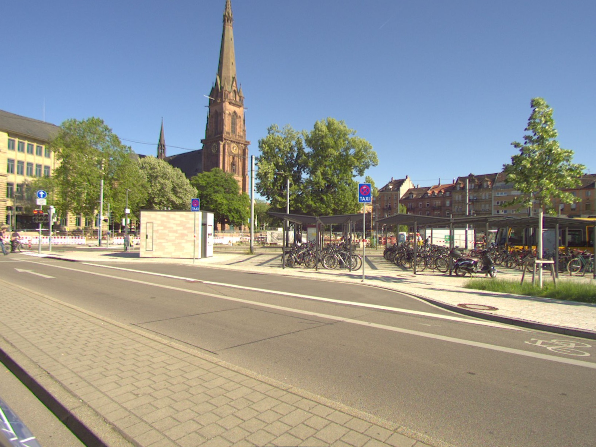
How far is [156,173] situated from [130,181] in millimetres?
5497

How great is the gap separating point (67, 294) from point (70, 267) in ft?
31.9

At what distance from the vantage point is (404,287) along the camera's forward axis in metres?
11.2

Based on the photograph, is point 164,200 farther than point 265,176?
Yes

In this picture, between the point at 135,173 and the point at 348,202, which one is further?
the point at 135,173

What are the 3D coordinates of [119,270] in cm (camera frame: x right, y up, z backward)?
(-781, -199, -1609)

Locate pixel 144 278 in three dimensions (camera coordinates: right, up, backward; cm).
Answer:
(-548, -190, -1321)

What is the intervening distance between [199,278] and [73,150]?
58.6 metres

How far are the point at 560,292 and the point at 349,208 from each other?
159 ft

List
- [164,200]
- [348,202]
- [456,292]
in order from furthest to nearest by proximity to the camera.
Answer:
[164,200]
[348,202]
[456,292]

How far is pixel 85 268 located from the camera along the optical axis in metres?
17.1

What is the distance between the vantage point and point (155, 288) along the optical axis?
413 inches

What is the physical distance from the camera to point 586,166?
10500mm

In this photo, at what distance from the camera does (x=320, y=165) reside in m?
59.3

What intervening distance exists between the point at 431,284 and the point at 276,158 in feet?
176

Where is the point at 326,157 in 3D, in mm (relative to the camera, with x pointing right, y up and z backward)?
(4716, 10636, -61340)

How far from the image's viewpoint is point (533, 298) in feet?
31.1

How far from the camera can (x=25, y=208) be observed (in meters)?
70.6

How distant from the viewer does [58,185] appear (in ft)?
197

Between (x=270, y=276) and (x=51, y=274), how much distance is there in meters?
8.04

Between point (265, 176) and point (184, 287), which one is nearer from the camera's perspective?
point (184, 287)

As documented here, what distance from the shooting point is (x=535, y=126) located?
11.6 m

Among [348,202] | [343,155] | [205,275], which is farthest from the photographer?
[343,155]
